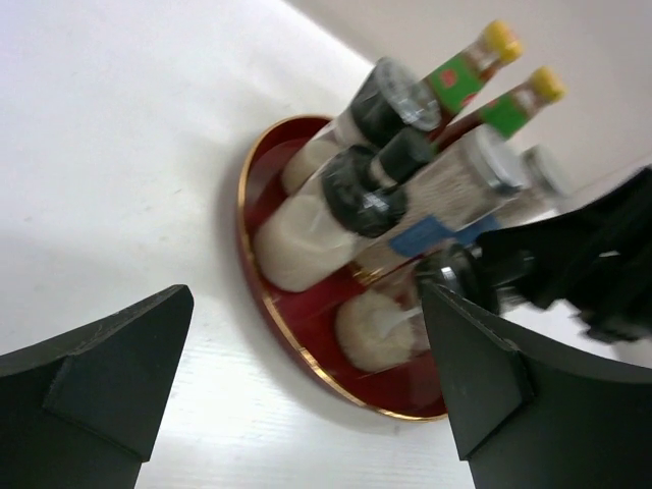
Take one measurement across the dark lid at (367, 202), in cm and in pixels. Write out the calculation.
Real size ≈ 5.4 cm
Edge pixels: (333, 159), (388, 229)
Size in the image = √((388 − 333)² + (229 − 159)²) = 89 px
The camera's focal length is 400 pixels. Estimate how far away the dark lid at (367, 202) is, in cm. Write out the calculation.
Distance = focal length × real size / size in the image = 400 × 5.4 / 89 = 24.3 cm
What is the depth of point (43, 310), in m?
0.20
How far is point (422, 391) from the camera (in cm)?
34.0
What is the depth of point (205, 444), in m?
0.22
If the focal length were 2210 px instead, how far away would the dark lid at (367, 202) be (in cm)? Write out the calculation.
Distance = focal length × real size / size in the image = 2210 × 5.4 / 89 = 134.1 cm
